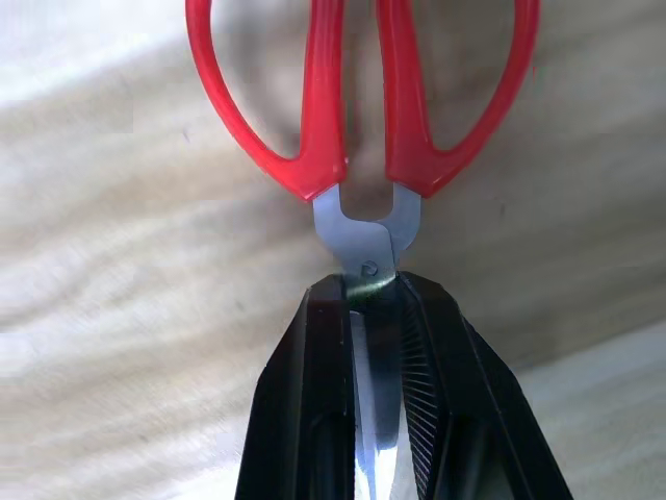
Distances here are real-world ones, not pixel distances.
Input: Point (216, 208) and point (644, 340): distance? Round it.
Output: My estimate is 0.13 m.
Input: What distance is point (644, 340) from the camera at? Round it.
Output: Maybe 0.12 m.
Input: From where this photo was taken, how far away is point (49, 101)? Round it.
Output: Roughly 0.10 m from the viewpoint.
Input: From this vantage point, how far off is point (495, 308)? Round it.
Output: Somewhere near 0.11 m.
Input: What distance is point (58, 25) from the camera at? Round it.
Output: It's 0.10 m away.
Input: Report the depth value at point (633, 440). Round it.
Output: It's about 0.11 m away.
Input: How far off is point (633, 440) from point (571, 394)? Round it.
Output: Looks like 0.02 m.
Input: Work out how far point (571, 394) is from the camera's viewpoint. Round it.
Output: It's 0.12 m away.
